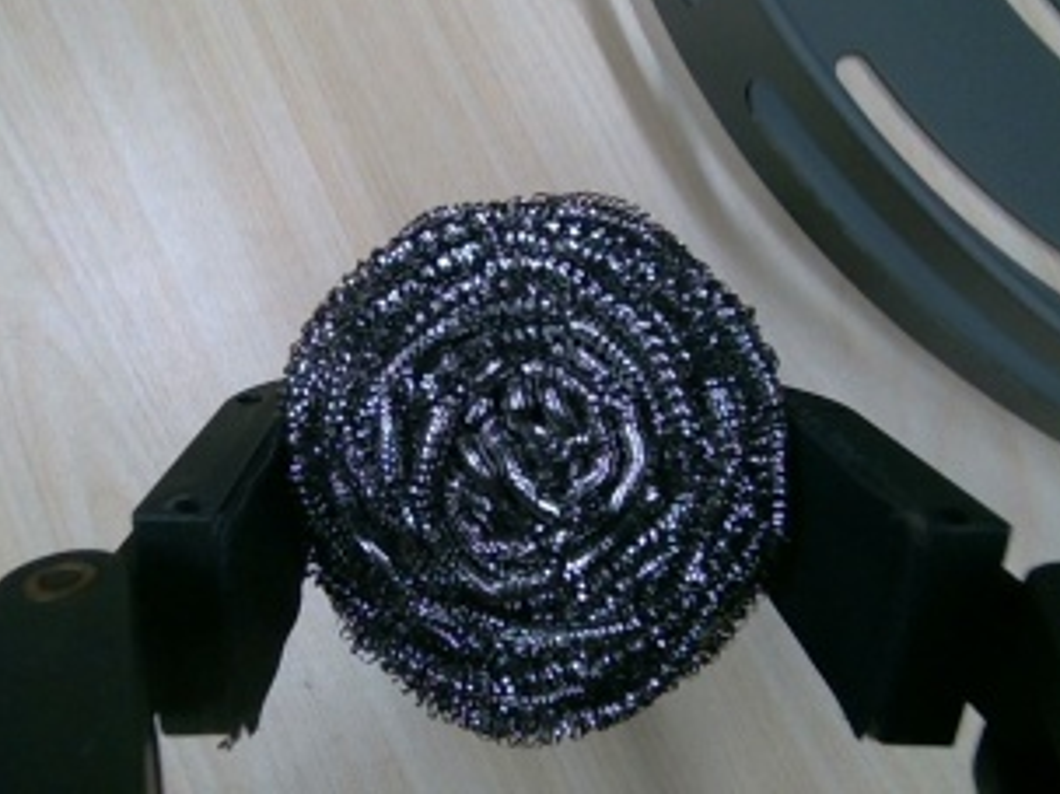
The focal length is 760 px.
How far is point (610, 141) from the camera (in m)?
0.173
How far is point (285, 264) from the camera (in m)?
0.176
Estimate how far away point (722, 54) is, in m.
0.159
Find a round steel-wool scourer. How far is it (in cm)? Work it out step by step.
Location: (533, 403)
Endpoints: (303, 493), (780, 447)
Size in pixels = sqrt((780 - 303)^2 + (493 - 447)^2) = 479 px
True size ≈ 4.5 cm
Distance from the camera = focal length * true size / size in pixels = 760 * 4.5 / 479 = 7.1 cm
